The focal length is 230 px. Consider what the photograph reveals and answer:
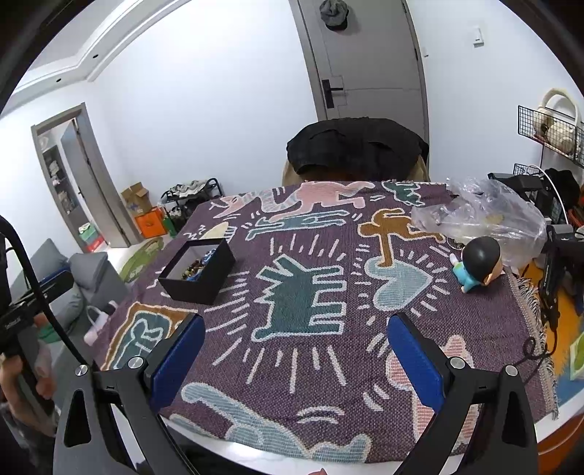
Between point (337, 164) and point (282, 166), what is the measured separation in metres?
1.220

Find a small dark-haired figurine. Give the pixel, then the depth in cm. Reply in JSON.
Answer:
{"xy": [476, 263], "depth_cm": 22.7}

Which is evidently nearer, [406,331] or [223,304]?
[406,331]

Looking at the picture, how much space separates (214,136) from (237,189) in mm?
560

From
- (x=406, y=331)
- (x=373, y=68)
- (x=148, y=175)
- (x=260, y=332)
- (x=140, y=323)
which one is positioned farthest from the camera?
(x=148, y=175)

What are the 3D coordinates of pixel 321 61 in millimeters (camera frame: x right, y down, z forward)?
(188, -1387, 1200)

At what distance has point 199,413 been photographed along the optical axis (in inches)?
8.27

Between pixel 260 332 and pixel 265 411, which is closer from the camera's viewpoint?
pixel 265 411

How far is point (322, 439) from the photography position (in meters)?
0.173

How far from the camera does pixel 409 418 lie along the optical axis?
0.166 metres

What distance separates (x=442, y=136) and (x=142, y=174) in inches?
114.48

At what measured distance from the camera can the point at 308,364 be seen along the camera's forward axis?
0.819ft

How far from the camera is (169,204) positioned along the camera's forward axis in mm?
2019

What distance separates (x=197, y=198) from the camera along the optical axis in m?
1.938

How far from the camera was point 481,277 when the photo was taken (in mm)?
223

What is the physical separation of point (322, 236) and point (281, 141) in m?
1.530

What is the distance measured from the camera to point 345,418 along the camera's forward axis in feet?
0.613

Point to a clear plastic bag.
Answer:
(485,219)

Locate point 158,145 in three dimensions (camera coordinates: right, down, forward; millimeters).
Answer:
(-1406, -1089, 1801)
